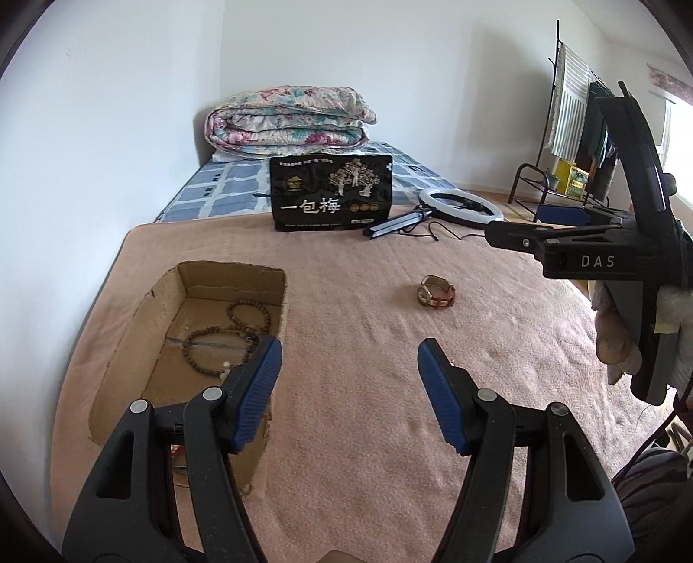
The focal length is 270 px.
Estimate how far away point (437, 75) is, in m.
1.348
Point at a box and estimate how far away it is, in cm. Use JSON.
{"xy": [130, 342], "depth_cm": 21.3}
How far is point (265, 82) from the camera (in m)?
1.185
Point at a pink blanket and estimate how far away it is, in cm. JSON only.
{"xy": [368, 412], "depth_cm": 24.6}
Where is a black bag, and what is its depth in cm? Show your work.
Position in the image: (331, 193)
Edge pixels: (269, 193), (392, 189)
Size in pixels = sqrt((392 - 269)**2 + (193 - 189)**2) = 123 px
Physical size ~ 23.7 cm
Depth = focal length * physical size / size in pixels = 270 * 23.7 / 123 = 52.0 cm
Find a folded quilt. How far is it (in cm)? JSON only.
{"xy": [288, 119], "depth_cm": 97.6}
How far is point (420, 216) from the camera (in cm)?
58.3
